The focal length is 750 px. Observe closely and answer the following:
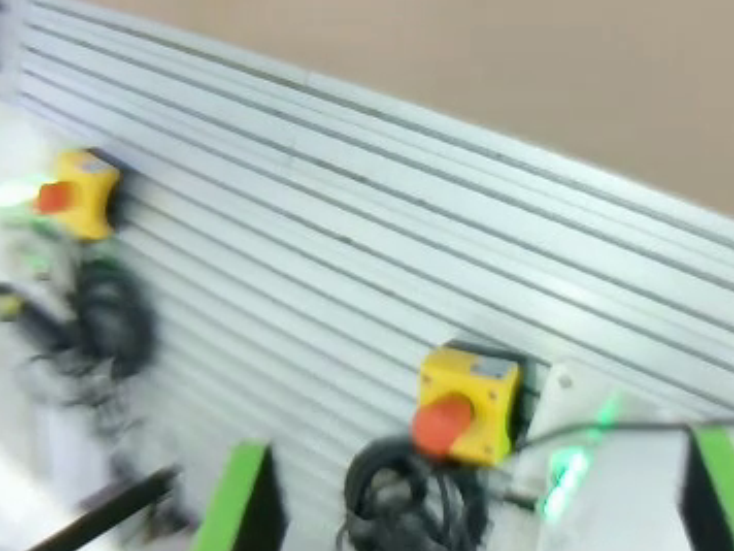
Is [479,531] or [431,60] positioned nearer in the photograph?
[431,60]

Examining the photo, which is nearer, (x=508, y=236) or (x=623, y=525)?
(x=623, y=525)

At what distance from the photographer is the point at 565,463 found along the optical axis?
0.575 m

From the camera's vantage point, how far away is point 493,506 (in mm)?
645

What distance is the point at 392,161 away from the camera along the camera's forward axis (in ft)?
2.047

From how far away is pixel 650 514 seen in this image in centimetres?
46.9

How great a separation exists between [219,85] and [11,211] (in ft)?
1.052

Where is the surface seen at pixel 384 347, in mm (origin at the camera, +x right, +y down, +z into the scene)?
(15, 66, 684)

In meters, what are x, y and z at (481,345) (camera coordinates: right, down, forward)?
(0.096, 0.060, 0.625)

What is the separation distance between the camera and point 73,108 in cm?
84.5

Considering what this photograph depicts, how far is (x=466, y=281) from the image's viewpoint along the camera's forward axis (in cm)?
61.7

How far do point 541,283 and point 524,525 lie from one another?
8.67 inches

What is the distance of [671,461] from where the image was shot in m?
0.512

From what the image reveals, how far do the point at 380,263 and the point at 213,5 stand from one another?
0.267m

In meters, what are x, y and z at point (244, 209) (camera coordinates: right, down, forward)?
(-0.122, -0.064, 0.733)

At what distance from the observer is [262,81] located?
0.676 m

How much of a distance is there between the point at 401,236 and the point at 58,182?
392 mm

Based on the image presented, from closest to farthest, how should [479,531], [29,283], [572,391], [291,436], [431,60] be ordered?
[431,60] → [572,391] → [479,531] → [291,436] → [29,283]

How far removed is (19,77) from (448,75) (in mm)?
705

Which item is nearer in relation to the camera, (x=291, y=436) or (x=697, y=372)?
(x=697, y=372)

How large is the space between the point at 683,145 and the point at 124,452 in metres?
0.844

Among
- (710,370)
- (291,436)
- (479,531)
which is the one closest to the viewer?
(710,370)

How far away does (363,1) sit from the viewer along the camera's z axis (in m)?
0.446
